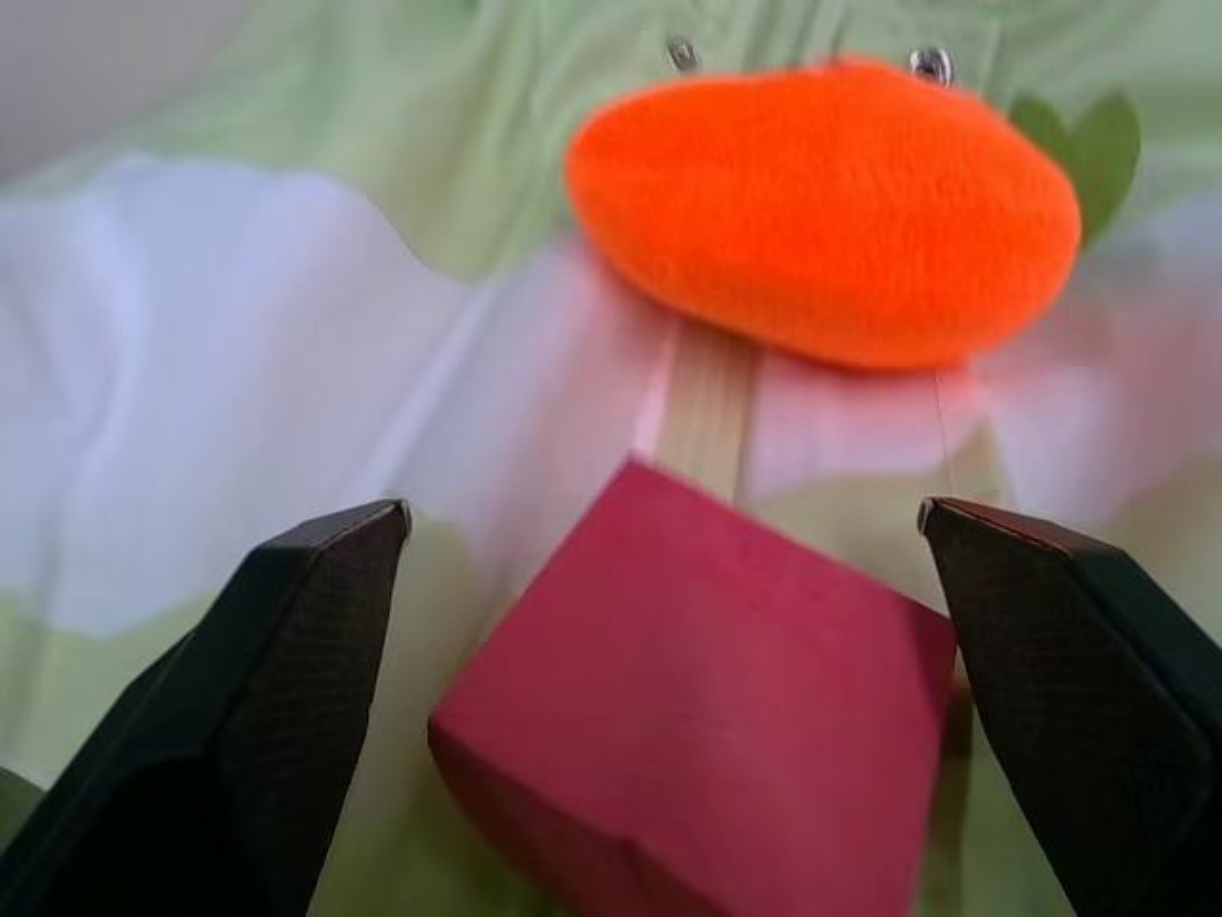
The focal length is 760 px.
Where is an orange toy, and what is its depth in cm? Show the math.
Location: (846, 211)
Edges: (582, 130), (1066, 278)
Size in pixels = sqrt((1066 - 582)^2 + (278 - 130)^2) = 506 px
Real size ≈ 8.9 cm
Depth = focal length * real size / size in pixels = 760 * 8.9 / 506 = 13.4 cm
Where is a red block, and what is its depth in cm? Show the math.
Location: (697, 721)
Edges: (496, 630), (922, 846)
Size in pixels = sqrt((922 - 496)^2 + (846 - 630)^2) = 478 px
Real size ≈ 4.9 cm
Depth = focal length * real size / size in pixels = 760 * 4.9 / 478 = 7.8 cm
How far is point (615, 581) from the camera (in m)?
0.090
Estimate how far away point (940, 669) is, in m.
0.087
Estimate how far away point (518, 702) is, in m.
0.079
